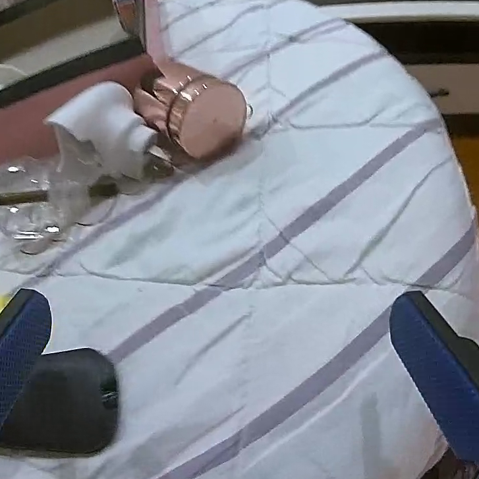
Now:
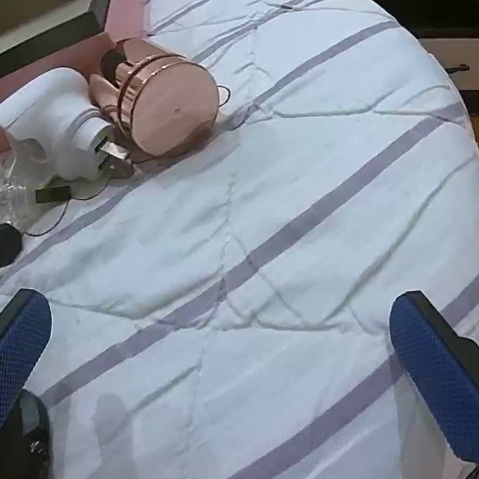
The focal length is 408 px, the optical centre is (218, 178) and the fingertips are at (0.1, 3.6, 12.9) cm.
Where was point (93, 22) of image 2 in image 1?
[138, 45]
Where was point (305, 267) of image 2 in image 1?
[326, 238]
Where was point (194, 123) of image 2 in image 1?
[225, 132]
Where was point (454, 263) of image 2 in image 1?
[437, 235]
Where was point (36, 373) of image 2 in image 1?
[102, 337]
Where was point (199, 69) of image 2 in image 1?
[232, 88]
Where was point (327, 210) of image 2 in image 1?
[339, 197]
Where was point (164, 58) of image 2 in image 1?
[203, 79]
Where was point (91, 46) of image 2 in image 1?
[135, 65]
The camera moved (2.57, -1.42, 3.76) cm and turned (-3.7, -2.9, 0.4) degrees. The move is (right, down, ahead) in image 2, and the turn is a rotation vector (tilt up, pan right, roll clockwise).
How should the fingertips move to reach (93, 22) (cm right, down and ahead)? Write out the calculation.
In image 1: (138, 45)
Lens distortion: too large to triangulate
Depth by eye ≈ 18.2 cm
Right of the camera ≈ -6.1 cm
Down from the camera ≈ -7.6 cm
Offset = (right, down, depth) − fingertips = (-6.1, -7.6, 18.2) − (0.1, 3.6, 12.9) = (-6.2, -11.2, 5.3) cm
Between the fingers? no
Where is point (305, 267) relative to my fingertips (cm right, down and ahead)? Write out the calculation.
In image 1: (326, 238)
Lens distortion: small
With the camera's turn undone = (326, 238) rotated by (3.7, 2.9, -0.4) degrees = (348, 211)
Disparity in y = 211 − 267 = -56 px
Pixels from centre = 211 − 178 = 33 px
Depth = (focal length × move down − pixels from centre × move ahead) ÷ disparity = (408 × (-1.42) − 33 × 3.76) ÷ (-56) = (-579.36 − 124.08) ÷ (-56) = -703.44 ÷ (-56) = 12.6 cm
Right of the camera = (x − centre x) × depth ÷ focal length = (305 − 218) × 12.6 ÷ 408 = 2.7 cm
Down from the camera = (y − centre y) × depth ÷ focal length = (267 − 178) × 12.6 ÷ 408 = 2.7 cm
Offset = (right, down, depth) − fingertips = (2.7, 2.7, 12.6) − (0.1, 3.6, 12.9) = (2.6, -0.9, -0.3) cm
Between the fingers? maybe
